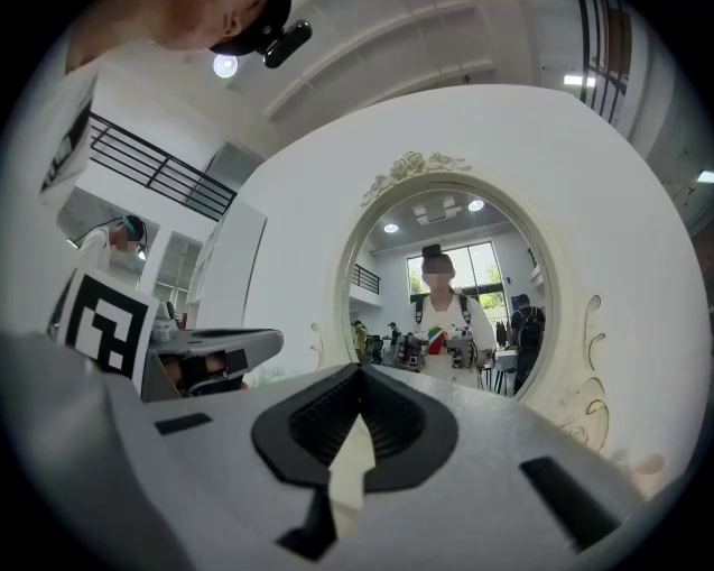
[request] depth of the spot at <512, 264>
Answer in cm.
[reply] roughly 25.4 centimetres
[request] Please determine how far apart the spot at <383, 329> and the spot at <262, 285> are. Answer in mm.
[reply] roughly 666 millimetres
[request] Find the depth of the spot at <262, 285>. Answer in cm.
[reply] roughly 77.4 centimetres
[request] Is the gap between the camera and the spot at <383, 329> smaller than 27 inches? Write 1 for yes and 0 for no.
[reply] 1
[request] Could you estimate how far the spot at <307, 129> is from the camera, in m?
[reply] roughly 3.703 metres
